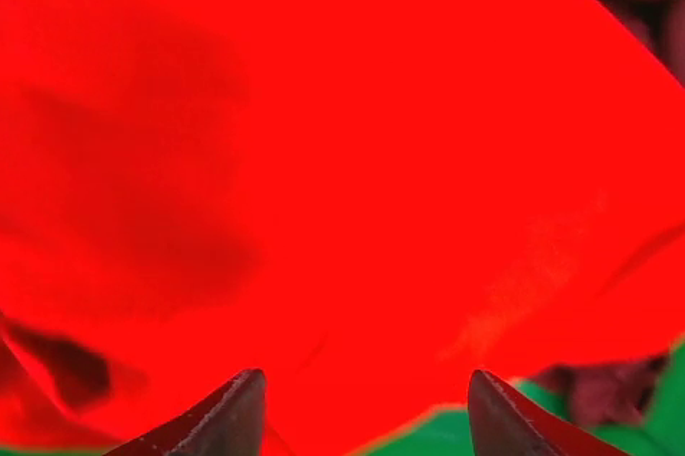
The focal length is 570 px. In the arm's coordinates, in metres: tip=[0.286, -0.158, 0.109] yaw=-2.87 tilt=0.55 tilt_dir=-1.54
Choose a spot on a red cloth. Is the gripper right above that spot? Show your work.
Red cloth: at (370, 183)
Spot straight below the gripper: (348, 331)
Offset right in the image ≈ 0.008 m
Offset up in the image ≈ 0.048 m
Image right, in the arm's axes = (cos(yaw), sin(yaw)) = (cos(-2.87), sin(-2.87)) = (-0.963, -0.268)
Image up, in the arm's axes = (-sin(yaw), cos(yaw)) = (0.268, -0.963)
Move = offset right × image right + offset up × image up = 0.008 × (-0.963, -0.268) + 0.048 × (0.268, -0.963) = (0.005, -0.048) m
Goal = tip + move = (0.286, -0.158) + (0.005, -0.048) = (0.291, -0.206) m
Distance to move = √(0.005² + (-0.048)²) = 0.048 m
Lined up (within 0.02 m)? 0.048 ≥ 0.02, so no
